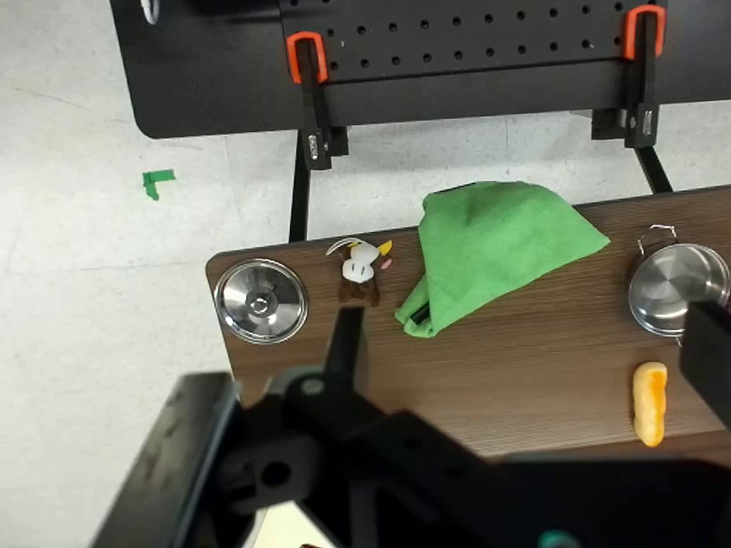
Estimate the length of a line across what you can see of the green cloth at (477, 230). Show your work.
True span ≈ 12.8 cm
Endpoints: (455, 187), (510, 292)
Apparent span = √((510 − 455)² + (292 − 187)²) = 119 px
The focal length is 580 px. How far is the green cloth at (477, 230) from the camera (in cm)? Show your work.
Depth = focal length × true span ÷ apparent span = 580 × 12.8 ÷ 119 = 62.4 cm
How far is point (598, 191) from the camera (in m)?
1.305
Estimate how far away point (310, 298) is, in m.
0.628
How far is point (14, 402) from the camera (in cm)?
155.4
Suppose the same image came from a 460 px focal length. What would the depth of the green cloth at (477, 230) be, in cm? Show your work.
Depth = focal length × true span ÷ apparent span = 460 × 12.8 ÷ 119 = 49.5 cm
